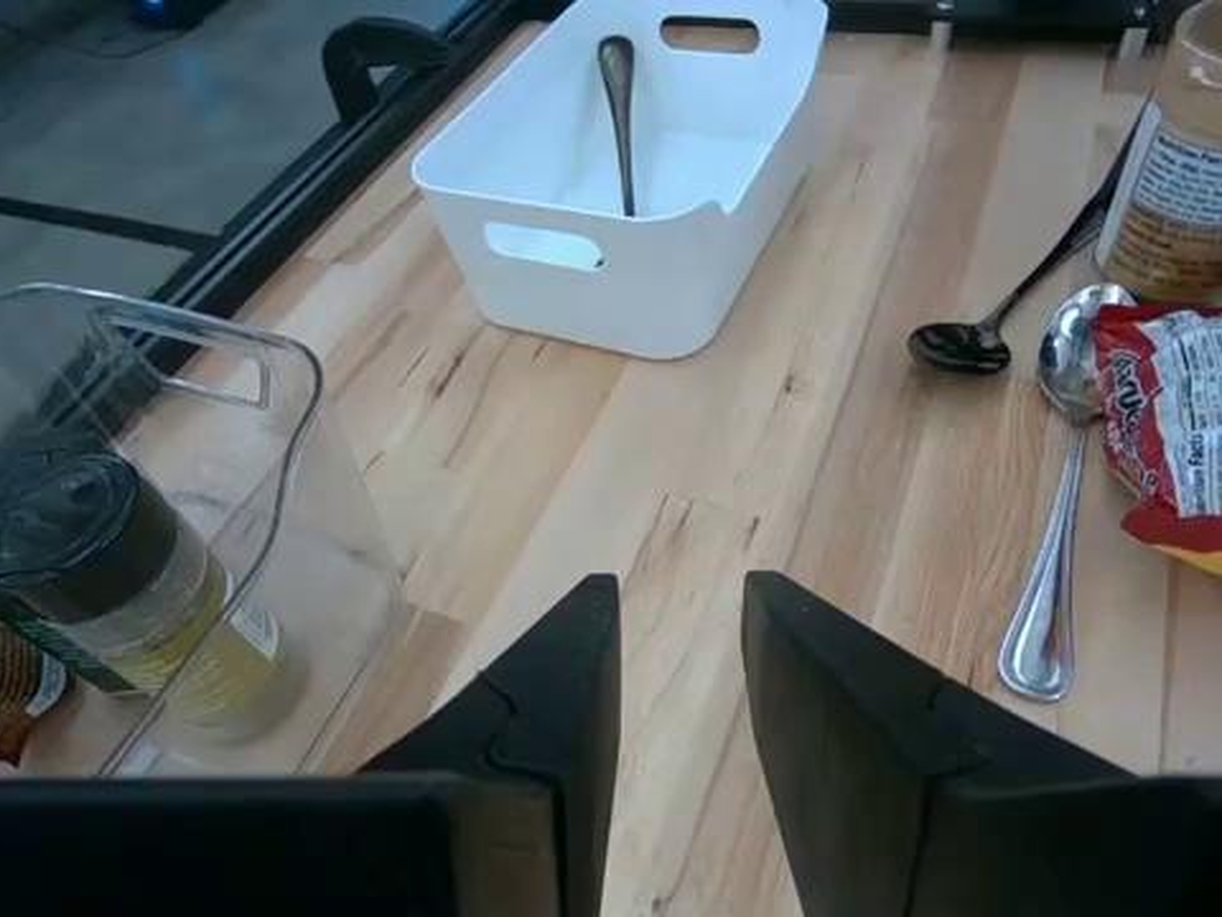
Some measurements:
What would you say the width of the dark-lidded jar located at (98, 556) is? 43 millimeters.
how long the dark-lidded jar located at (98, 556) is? 99 millimeters.
